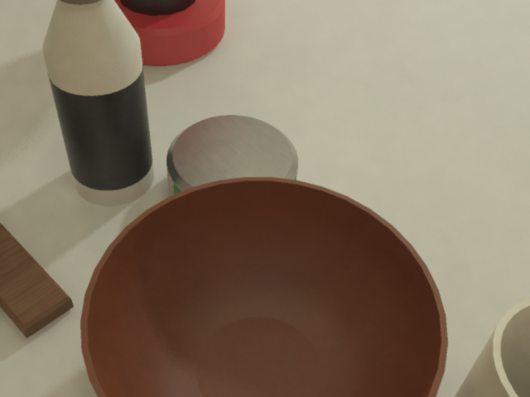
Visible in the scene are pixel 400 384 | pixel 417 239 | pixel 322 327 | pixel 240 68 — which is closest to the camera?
pixel 400 384

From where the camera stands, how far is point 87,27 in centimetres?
33.4

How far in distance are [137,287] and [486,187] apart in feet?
0.844

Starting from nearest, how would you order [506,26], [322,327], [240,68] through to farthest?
[322,327]
[240,68]
[506,26]

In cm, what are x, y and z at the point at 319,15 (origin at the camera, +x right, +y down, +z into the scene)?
(5.0, -17.1, 59.5)

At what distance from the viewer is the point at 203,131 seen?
0.424m

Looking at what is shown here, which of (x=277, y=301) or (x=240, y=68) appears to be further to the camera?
(x=240, y=68)

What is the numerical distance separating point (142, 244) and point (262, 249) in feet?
0.238

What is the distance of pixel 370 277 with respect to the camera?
1.147 feet

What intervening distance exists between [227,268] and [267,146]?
9.1cm

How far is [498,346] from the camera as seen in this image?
0.259m

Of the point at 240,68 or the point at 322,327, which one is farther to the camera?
the point at 240,68

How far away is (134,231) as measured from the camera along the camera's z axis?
0.326 meters

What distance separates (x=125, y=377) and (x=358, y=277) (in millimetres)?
135

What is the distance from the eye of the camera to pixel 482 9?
61.8cm

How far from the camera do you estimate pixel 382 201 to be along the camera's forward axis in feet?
1.435

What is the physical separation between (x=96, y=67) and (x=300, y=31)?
10.77 inches

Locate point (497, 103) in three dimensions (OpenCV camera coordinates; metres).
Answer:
(0.188, -0.077, 0.518)

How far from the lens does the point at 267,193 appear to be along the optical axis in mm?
357

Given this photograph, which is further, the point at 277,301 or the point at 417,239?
the point at 417,239

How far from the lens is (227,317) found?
36.3 cm

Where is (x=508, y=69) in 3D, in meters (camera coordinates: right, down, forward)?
(0.210, -0.112, 0.552)

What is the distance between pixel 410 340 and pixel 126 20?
0.229m
